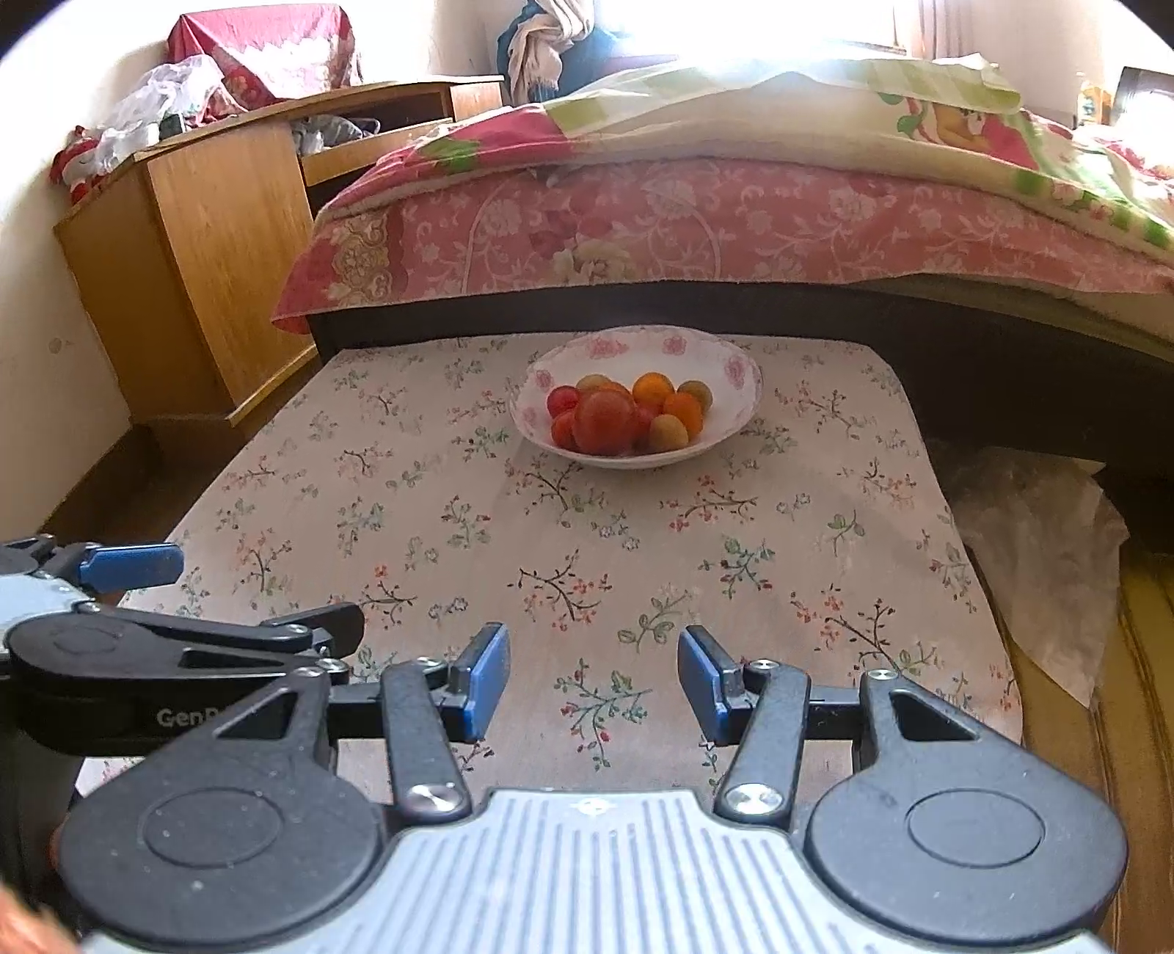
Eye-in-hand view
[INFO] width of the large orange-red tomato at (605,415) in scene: 3.8 centimeters
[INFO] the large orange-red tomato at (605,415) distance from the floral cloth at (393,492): 17.0 centimeters
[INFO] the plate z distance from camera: 45.3 centimeters
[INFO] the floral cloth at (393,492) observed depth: 38.6 centimeters
